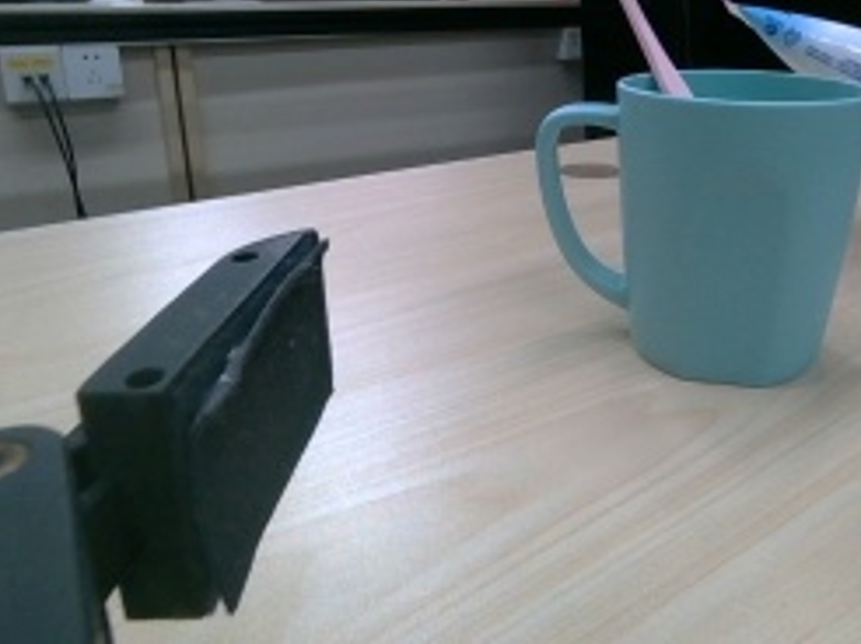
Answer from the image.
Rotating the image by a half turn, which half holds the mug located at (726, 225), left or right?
Left.
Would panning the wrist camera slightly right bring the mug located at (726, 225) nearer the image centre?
Yes.
